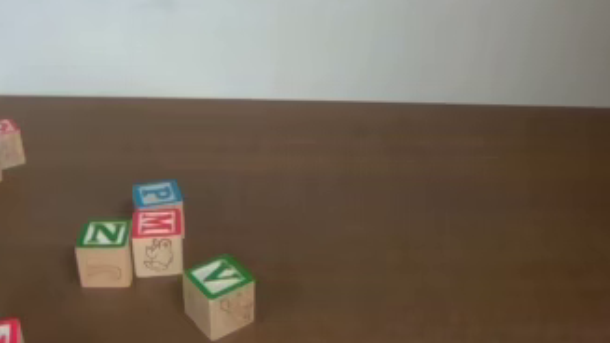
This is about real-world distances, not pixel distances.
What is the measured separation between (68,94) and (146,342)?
14.59 inches

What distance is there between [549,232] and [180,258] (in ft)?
0.872

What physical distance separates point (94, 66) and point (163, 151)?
14.8 cm

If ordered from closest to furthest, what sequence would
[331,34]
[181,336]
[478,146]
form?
[181,336]
[478,146]
[331,34]

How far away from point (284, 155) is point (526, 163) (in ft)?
0.699

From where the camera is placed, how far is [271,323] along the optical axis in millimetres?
348

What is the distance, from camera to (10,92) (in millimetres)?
606

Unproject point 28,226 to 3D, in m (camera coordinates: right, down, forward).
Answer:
(-0.195, 0.039, 0.413)

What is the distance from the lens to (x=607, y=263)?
421 millimetres

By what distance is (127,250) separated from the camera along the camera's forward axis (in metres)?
0.357

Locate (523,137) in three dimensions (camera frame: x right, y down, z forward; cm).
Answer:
(20.7, -3.3, 59.2)

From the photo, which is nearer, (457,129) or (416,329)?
(416,329)

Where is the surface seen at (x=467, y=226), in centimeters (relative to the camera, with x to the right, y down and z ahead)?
(11.7, 4.0, 44.9)

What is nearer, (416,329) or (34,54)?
(416,329)

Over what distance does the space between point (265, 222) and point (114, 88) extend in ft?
0.897

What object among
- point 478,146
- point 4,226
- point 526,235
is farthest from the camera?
point 478,146

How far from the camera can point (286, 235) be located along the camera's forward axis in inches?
16.70

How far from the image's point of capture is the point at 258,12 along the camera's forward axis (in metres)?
0.586

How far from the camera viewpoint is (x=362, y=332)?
34.6cm

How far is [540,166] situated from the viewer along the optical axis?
0.540 meters

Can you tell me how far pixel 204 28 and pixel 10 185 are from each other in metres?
0.239

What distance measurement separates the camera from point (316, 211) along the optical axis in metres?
0.453

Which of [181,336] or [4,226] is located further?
[4,226]
